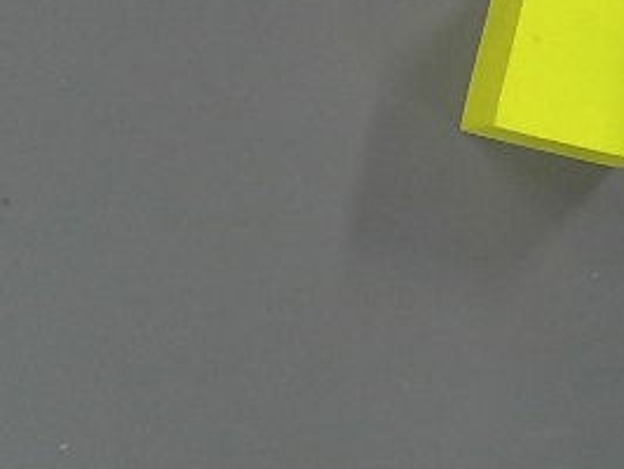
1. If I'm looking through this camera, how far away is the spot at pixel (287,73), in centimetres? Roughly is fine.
32 centimetres
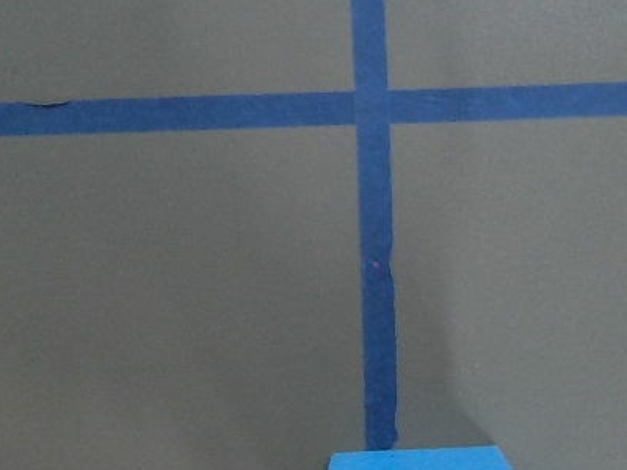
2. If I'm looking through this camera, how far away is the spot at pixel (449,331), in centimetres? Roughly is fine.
21 centimetres
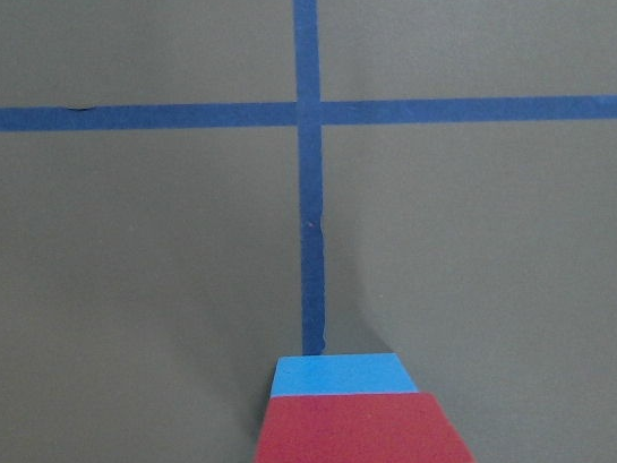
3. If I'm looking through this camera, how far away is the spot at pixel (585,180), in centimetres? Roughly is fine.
22 centimetres
